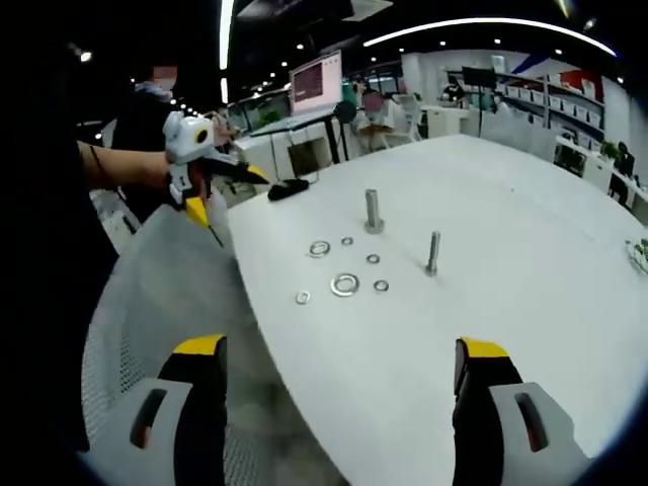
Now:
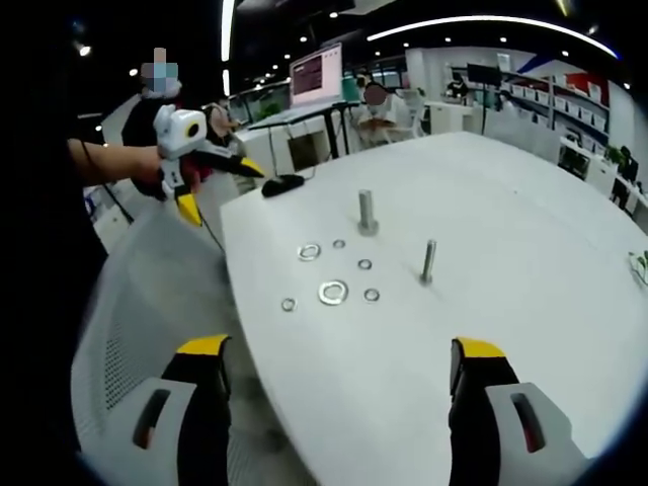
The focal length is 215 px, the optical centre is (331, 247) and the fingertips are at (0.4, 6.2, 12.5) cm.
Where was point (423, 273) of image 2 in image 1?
[429, 264]
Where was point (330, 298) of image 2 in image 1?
[342, 290]
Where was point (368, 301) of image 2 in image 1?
[378, 291]
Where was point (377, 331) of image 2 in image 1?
[387, 320]
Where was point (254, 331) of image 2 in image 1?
[269, 326]
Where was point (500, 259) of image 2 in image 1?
[501, 251]
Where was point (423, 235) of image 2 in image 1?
[427, 229]
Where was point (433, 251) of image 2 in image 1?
[438, 242]
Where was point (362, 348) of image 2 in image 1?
[374, 336]
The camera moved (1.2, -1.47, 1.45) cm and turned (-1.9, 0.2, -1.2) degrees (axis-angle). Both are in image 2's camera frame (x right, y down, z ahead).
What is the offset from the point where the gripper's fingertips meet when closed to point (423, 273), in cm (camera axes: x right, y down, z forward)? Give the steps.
In image 1: (429, 264)
Lens distortion: small
Without the rotation = (429, 264) rotated by (1.9, -0.2, 1.2) degrees = (428, 259)
Disparity in y = 259 - 273 = -14 px
Pixels from centre = 259 - 247 = 12 px
Depth = (focal length * move down - pixels from centre * move ahead) / disparity = (215 * (-1.47) - 12 * 1.45) / (-14) = (-316.05 - 17.4) / (-14) = -333.45 / (-14) = 23.8 cm
Right of the camera: about 11.0 cm
Down from the camera: about 3.1 cm
Offset = (right, down, depth) - fingertips = (11.0, 3.1, 23.8) - (0.4, 6.2, 12.5) = (10.6, -3.1, 11.3) cm
Between the fingers? no
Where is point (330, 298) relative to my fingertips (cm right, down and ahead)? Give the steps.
In image 1: (342, 290)
Lens distortion: small
Without the rotation = (342, 290) rotated by (1.9, -0.2, 1.2) degrees = (340, 283)
Disparity in y = 283 - 298 = -15 px
Pixels from centre = 283 - 247 = 36 px
Depth = (focal length * move down - pixels from centre * move ahead) / disparity = (215 * (-1.47) - 36 * 1.45) / (-15) = (-316.05 - 52.2) / (-15) = -368.25 / (-15) = 24.6 cm
Right of the camera = (x - centre x) * depth / focal length = (330 - 331) * 24.6 / 215 = -0.1 cm
Down from the camera = (y - centre y) * depth / focal length = (298 - 247) * 24.6 / 215 = 5.8 cm
Offset = (right, down, depth) - fingertips = (-0.1, 5.8, 24.6) - (0.4, 6.2, 12.5) = (-0.5, -0.4, 12.1) cm
Between the fingers? no
